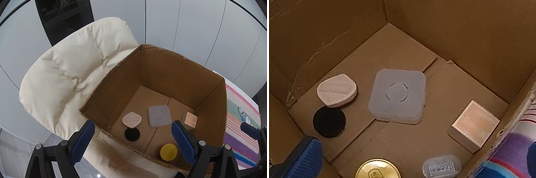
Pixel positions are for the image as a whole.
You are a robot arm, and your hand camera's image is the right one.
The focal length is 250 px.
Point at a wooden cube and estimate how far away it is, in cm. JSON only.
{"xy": [475, 125], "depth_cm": 32.9}
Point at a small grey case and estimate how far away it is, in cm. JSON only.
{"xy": [441, 169], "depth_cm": 33.0}
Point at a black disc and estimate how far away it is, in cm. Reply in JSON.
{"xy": [329, 121], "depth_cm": 37.0}
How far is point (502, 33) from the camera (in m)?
0.300
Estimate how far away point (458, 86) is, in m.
0.407
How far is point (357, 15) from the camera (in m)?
0.419
